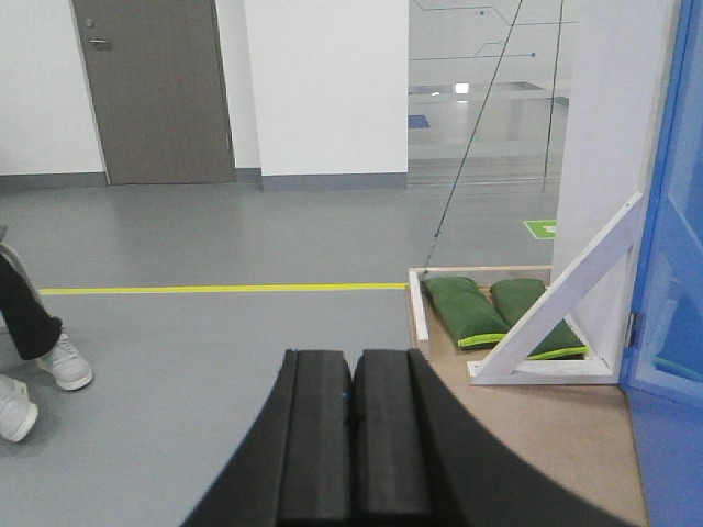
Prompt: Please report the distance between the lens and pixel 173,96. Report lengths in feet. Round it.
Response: 12 ft.

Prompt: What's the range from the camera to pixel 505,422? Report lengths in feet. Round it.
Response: 5 ft.

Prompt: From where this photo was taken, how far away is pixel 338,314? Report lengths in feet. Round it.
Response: 7 ft.

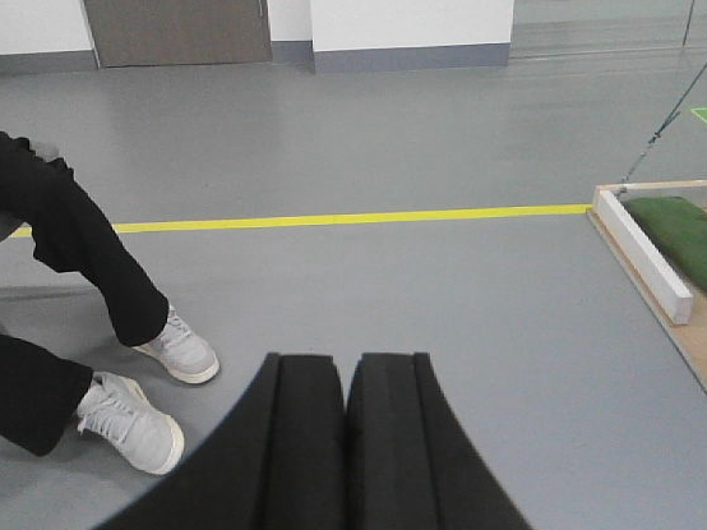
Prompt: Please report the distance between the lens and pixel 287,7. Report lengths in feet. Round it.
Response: 10 ft.

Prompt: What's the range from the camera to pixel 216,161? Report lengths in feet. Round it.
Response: 8 ft.

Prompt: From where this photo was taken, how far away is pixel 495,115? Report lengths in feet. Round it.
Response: 8 ft.

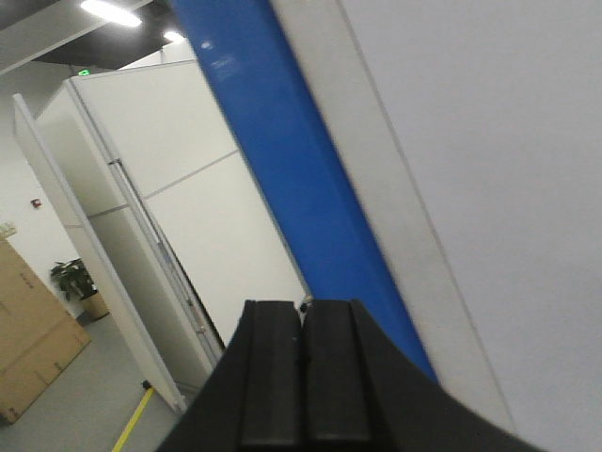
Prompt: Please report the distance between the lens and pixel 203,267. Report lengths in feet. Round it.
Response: 8 ft.

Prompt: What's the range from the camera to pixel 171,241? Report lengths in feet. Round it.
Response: 7 ft.

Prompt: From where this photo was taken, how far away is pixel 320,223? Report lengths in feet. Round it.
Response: 1 ft.

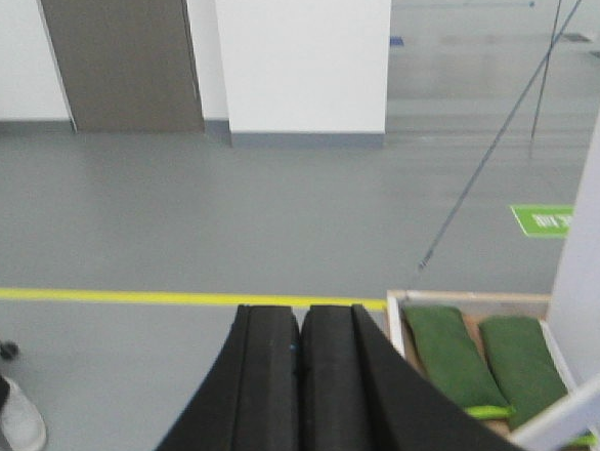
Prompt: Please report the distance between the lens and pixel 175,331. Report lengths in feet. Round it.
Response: 6 ft.

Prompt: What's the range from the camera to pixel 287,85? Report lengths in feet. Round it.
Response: 10 ft.

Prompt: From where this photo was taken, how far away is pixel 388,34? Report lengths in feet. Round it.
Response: 9 ft.

